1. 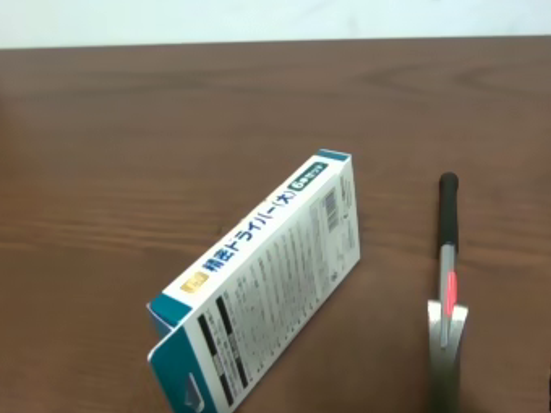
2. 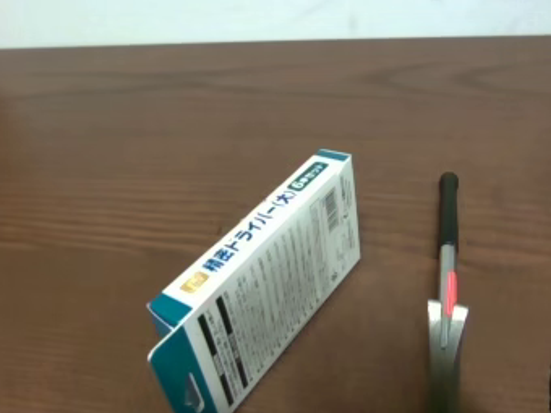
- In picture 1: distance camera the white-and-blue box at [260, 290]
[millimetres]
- Roughly 244 millimeters from the viewpoint.
